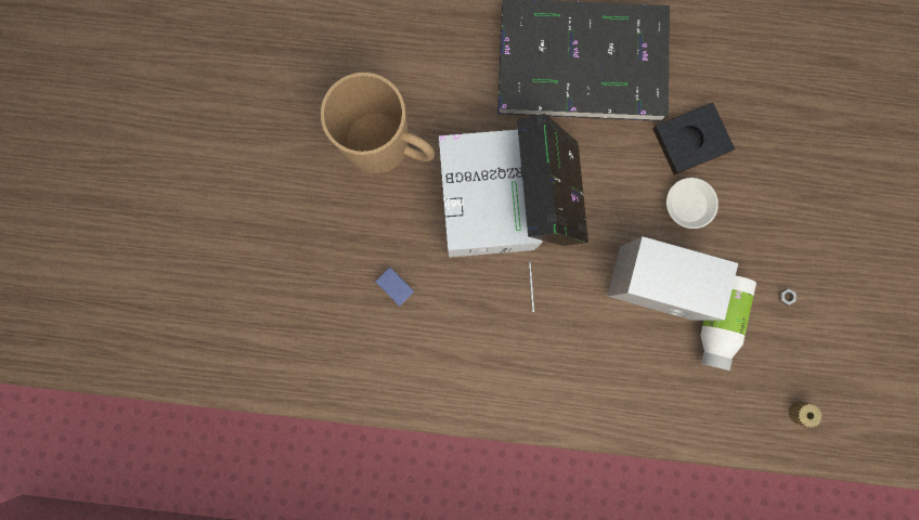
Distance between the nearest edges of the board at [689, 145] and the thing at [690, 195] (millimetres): 9
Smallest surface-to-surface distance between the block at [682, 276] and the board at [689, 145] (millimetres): 99
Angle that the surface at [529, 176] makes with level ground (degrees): 26
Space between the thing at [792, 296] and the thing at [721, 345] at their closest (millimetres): 40
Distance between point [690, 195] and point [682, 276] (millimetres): 139
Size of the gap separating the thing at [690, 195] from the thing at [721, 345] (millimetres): 56
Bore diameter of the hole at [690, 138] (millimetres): 31
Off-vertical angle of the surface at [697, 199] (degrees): 90
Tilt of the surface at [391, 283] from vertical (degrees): 90
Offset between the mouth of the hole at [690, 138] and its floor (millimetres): 9
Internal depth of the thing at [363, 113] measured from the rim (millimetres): 99
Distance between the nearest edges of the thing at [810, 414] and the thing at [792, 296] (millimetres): 109
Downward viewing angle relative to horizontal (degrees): 84
